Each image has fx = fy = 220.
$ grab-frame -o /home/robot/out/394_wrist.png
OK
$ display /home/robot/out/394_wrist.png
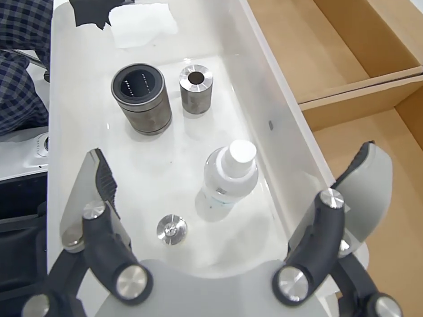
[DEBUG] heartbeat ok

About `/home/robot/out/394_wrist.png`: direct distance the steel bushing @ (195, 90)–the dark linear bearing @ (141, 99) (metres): 0.06
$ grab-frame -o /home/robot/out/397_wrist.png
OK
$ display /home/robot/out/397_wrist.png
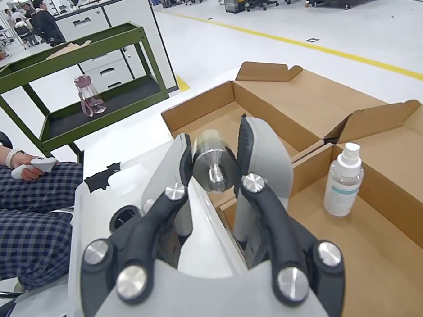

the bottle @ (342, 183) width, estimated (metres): 0.04
